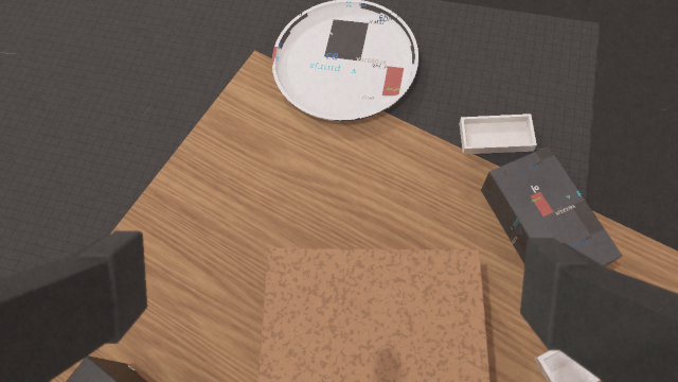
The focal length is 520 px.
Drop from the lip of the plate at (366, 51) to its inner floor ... 1.1 cm
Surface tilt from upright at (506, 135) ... 90 deg
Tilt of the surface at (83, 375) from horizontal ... 0 deg
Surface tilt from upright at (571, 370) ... 90 deg
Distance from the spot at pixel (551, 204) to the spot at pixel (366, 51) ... 27.1 cm
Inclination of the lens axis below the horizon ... 67 deg
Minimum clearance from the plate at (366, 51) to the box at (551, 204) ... 13.0 cm
